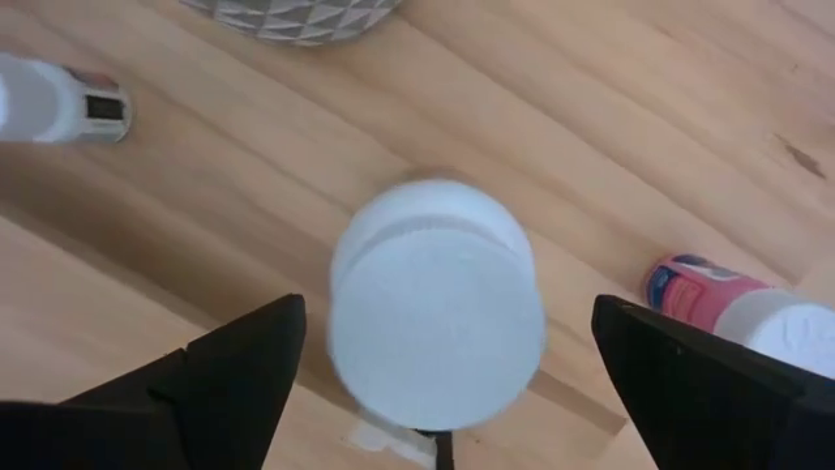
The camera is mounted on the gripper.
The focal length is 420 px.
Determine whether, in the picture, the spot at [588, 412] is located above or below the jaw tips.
below
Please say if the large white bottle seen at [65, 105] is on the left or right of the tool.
left
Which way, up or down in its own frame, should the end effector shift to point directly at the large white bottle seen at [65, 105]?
up
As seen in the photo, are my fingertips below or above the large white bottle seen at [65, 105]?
below
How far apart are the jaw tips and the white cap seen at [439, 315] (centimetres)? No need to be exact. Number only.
1
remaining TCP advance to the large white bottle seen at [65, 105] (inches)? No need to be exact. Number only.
3
